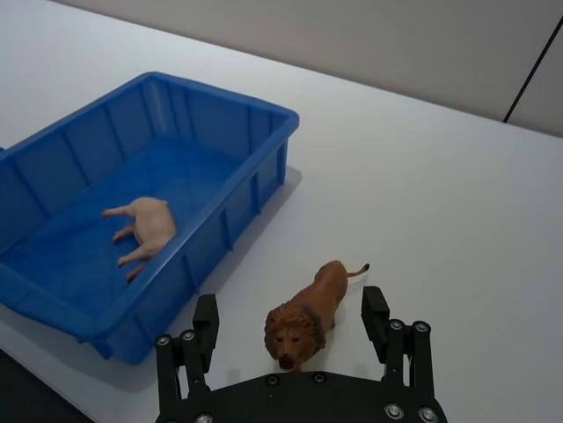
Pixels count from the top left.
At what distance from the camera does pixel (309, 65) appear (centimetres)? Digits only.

54.0

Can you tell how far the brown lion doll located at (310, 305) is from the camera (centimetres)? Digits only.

19.5

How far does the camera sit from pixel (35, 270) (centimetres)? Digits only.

26.9

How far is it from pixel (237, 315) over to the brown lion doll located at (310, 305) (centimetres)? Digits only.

7.7

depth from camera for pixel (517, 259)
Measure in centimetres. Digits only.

29.2

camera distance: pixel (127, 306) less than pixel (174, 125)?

Yes

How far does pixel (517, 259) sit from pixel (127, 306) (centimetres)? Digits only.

30.4

